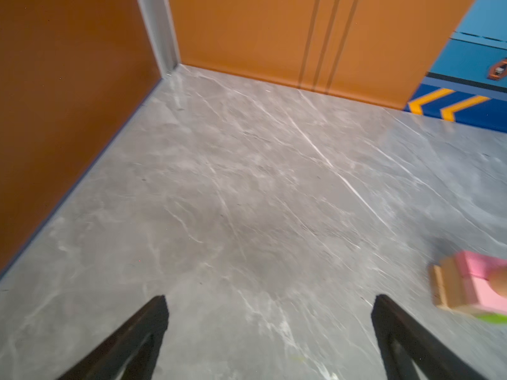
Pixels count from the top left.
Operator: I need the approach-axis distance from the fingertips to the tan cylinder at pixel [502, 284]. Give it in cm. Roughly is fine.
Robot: 10 cm
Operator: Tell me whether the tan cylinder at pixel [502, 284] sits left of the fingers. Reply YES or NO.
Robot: NO
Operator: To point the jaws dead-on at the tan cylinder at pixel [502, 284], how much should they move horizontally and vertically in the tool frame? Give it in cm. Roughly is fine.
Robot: right 26 cm, down 11 cm
